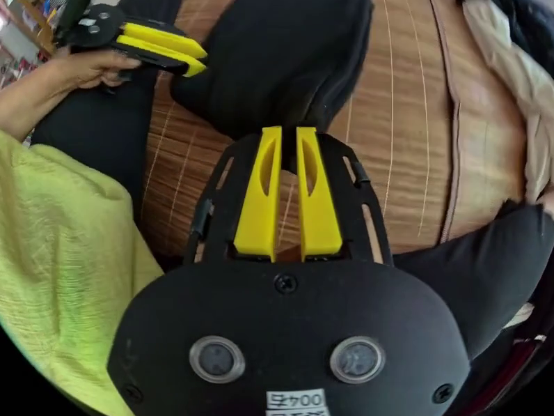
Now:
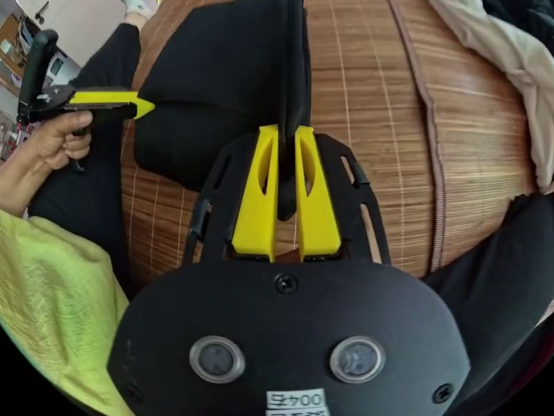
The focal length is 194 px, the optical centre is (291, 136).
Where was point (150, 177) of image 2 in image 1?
[187, 118]
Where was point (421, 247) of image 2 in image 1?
[436, 218]
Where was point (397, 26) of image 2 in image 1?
[437, 31]
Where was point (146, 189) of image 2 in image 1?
[181, 129]
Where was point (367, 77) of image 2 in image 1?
[410, 68]
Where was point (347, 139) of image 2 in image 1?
[390, 114]
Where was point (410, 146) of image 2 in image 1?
[437, 132]
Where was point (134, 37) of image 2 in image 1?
out of view
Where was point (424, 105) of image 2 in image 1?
[452, 102]
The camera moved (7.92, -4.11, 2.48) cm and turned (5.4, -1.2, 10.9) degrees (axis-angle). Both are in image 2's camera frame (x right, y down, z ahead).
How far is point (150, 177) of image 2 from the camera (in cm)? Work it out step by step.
In image 1: (187, 118)
Lens distortion: too large to triangulate
Estimated depth ≈ 29.4 cm
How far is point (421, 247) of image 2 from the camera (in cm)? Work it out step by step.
In image 1: (436, 218)
Lens distortion: too large to triangulate
Estimated depth ≈ 18.8 cm
